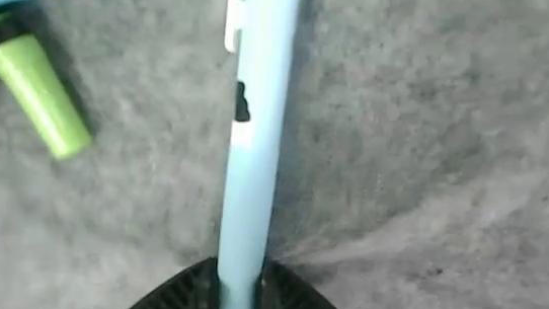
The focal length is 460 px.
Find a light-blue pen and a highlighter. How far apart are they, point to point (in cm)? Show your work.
Light-blue pen: pixel (255, 130), depth ~ 10.1 cm
Highlighter: pixel (37, 95), depth ~ 10.2 cm
Offset in the image plane ~ 4.9 cm
Depth offset = 10.2 - 10.1 = 0.1 cm
Total distance = sqrt(offset in the image plane**2 + depth offset**2) = sqrt(4.9**2 + 0.1**2) = 4.9 cm
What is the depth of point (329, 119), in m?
0.11
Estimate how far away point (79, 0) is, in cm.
10.1
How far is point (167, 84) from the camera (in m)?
0.11
